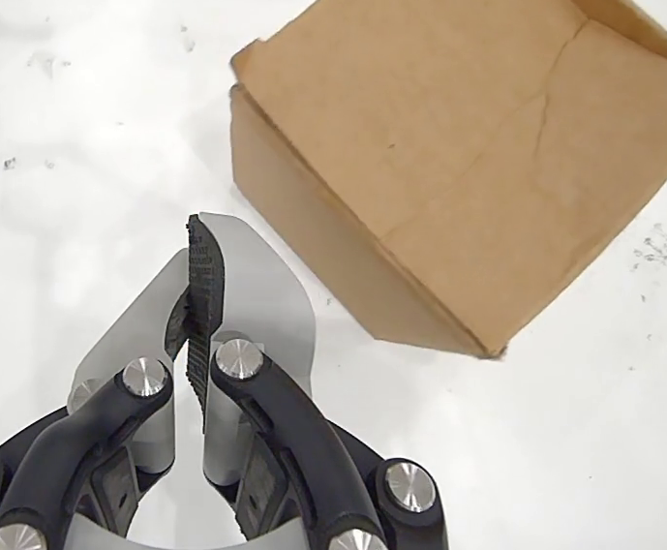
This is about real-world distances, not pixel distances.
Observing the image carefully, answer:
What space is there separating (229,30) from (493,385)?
16.8 cm

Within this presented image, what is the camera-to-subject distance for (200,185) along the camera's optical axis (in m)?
0.171

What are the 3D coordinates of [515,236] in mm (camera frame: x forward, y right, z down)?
(101, 34, -8)

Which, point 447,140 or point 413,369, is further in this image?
point 413,369

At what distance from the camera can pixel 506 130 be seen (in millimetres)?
102

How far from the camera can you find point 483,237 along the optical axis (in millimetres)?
100

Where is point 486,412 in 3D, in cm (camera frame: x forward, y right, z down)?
(17.8, 5.0, 4.7)

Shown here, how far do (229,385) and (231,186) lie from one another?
10.8 centimetres

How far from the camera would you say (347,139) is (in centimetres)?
9.5

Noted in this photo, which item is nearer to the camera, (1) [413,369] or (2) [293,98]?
(2) [293,98]

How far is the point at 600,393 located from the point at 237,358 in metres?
0.149

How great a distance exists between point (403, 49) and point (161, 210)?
10.9 centimetres

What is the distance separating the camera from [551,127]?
104 millimetres

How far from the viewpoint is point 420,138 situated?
9.8cm

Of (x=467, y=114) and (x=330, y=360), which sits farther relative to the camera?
(x=330, y=360)

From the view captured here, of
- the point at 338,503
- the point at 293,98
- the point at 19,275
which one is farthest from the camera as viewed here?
the point at 19,275

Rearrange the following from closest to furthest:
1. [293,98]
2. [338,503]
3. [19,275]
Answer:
[338,503]
[293,98]
[19,275]

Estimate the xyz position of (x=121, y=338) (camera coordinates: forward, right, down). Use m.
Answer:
(0.090, -0.044, 0.014)

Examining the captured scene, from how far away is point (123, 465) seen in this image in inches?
2.85

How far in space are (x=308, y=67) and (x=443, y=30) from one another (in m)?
0.031

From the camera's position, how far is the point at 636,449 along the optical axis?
184 mm

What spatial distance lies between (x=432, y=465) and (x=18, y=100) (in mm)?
213

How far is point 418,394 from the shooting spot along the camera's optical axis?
17.5 centimetres
